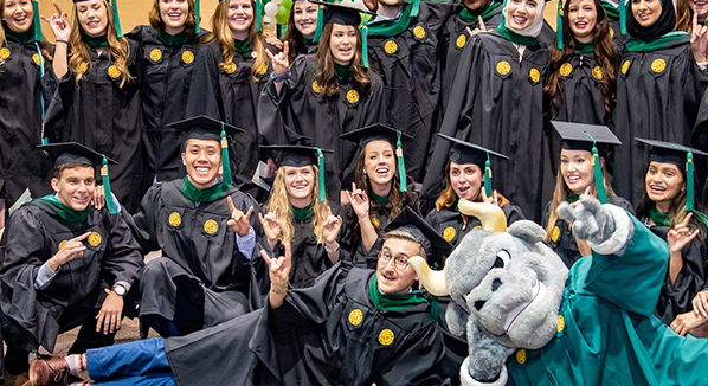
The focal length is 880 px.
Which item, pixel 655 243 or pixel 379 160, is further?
pixel 379 160

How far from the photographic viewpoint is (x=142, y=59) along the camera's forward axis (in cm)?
565

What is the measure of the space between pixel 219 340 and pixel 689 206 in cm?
211

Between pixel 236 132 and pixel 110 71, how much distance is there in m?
0.84

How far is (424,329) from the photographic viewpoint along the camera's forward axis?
147 inches

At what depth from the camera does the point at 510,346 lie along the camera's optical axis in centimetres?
313

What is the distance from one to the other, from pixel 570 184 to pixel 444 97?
1756 mm

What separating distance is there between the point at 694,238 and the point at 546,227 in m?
0.69

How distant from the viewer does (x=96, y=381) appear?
3.99 metres

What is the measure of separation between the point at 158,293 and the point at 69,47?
6.83ft

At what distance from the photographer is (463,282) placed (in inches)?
120

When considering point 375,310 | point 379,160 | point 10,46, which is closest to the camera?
point 375,310

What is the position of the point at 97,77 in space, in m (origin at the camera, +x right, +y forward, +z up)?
(-1.56, 5.47, 0.70)

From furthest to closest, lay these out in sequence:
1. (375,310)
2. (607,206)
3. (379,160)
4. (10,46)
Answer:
(10,46), (379,160), (375,310), (607,206)

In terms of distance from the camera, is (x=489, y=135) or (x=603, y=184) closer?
(x=603, y=184)

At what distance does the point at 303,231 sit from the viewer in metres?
4.42

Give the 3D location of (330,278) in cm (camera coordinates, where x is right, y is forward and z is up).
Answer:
(-10, 383, -37)

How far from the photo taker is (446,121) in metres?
5.06

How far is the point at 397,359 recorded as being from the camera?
375 centimetres

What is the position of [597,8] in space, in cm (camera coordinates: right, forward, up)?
(133, 476, 101)

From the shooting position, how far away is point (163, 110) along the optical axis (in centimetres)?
564

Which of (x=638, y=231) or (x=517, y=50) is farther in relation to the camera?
(x=517, y=50)

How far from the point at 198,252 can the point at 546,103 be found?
2.08 metres
